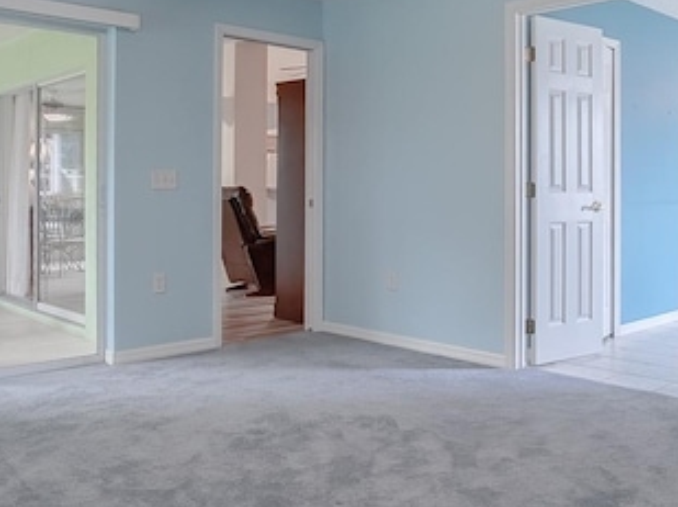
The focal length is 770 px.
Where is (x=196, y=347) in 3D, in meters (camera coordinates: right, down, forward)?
(-0.92, 0.61, 5.16)

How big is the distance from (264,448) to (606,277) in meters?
3.37

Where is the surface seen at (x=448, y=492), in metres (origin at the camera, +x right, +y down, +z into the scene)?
(0.39, 0.82, 2.67)

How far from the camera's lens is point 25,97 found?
5295 mm

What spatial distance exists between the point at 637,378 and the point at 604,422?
0.98 metres

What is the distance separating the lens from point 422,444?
3190 millimetres

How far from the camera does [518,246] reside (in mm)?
4529

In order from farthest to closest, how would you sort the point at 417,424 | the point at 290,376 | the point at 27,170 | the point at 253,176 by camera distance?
the point at 253,176 > the point at 27,170 > the point at 290,376 > the point at 417,424

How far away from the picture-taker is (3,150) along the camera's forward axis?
539 cm

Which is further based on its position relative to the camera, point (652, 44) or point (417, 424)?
point (652, 44)

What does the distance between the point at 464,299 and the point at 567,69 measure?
1593 millimetres

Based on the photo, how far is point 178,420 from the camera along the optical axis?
3608 millimetres

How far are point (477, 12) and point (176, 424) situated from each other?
297 centimetres

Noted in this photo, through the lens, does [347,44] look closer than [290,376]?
No

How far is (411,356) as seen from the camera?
4942 millimetres

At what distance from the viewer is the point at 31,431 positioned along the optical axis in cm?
350

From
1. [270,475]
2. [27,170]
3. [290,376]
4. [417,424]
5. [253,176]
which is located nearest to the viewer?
[270,475]

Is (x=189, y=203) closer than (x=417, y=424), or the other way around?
(x=417, y=424)

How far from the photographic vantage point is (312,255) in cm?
584

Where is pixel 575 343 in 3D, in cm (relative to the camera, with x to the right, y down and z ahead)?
(152, 57, 483)

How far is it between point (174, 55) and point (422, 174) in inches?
69.7

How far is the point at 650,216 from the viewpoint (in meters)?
5.86

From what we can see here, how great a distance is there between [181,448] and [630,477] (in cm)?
176
